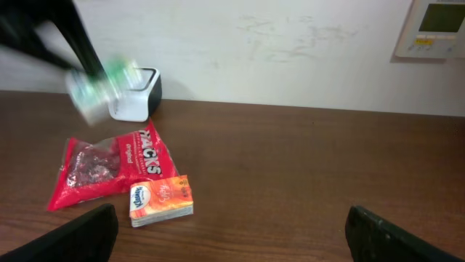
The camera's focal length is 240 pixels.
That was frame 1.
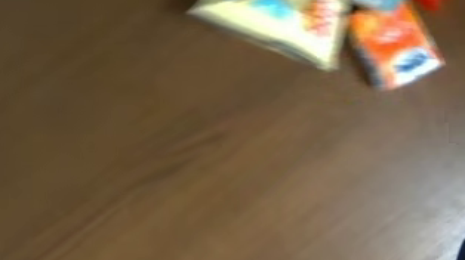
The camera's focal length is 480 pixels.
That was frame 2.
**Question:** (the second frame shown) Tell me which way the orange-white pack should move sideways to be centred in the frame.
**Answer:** left

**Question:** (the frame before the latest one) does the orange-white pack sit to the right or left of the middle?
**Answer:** left

